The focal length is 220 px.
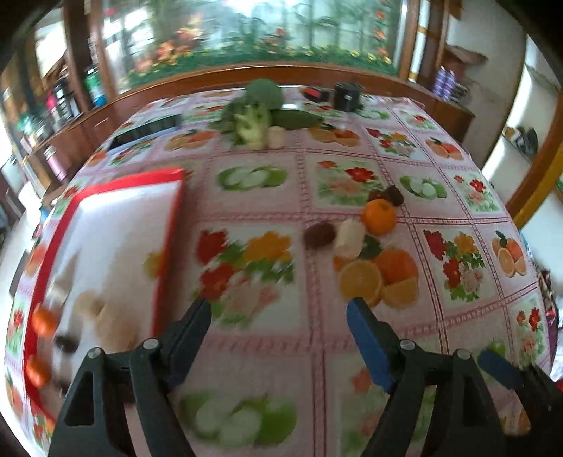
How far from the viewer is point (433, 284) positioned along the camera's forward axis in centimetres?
17.0

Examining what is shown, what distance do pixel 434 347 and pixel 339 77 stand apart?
127.7cm

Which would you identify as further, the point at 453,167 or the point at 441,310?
the point at 453,167

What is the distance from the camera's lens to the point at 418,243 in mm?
197

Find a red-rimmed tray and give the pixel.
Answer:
(165, 242)

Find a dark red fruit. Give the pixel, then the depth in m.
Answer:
[320,236], 0.181 m

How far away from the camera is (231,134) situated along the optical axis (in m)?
0.313

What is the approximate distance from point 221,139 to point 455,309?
38.3 cm

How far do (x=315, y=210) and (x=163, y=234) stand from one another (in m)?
0.159

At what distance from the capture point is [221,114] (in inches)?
12.74

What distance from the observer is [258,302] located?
0.541ft

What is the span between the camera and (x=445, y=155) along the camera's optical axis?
0.293 metres

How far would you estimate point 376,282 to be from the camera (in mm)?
174

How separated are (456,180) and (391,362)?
352 millimetres

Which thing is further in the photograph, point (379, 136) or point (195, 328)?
point (379, 136)

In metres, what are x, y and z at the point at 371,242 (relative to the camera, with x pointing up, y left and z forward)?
(-0.001, -0.091, 0.198)

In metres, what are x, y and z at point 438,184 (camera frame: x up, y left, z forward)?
(0.087, -0.243, 0.252)

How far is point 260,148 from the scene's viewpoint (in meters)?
0.272

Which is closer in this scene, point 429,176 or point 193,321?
point 193,321
